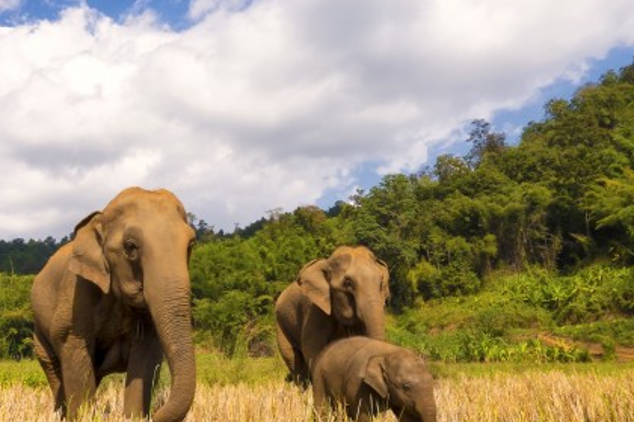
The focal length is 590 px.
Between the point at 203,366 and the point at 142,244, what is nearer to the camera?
the point at 142,244

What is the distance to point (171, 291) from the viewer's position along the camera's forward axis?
17.6 ft

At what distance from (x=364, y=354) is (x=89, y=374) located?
3.16 m

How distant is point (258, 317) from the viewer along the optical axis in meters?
42.3

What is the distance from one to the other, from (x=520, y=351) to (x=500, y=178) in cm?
4613

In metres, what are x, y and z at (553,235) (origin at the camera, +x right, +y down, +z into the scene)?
(25.16, 2.44, 70.45)

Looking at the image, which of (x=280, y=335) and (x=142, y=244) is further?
(x=280, y=335)

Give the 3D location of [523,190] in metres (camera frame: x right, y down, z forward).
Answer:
(22.49, -2.54, 71.32)

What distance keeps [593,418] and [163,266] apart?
5.40 meters

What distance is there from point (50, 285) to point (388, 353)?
4.08 meters

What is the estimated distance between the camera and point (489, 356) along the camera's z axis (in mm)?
31639

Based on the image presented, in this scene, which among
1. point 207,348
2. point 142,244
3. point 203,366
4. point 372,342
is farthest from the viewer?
point 207,348

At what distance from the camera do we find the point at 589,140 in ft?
267

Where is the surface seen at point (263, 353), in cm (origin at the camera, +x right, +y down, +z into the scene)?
(-303, 751, 3215)

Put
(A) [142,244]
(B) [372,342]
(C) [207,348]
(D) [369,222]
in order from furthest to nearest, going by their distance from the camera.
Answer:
1. (D) [369,222]
2. (C) [207,348]
3. (B) [372,342]
4. (A) [142,244]

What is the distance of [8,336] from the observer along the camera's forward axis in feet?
130

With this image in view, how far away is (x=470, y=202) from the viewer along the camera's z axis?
69816mm

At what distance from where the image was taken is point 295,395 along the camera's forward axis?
10245 mm

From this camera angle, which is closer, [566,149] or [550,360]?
[550,360]

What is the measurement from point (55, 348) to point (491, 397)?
7057mm

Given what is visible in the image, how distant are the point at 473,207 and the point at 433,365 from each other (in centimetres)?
4860

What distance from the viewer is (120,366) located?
674cm

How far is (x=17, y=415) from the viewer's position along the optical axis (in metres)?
6.44
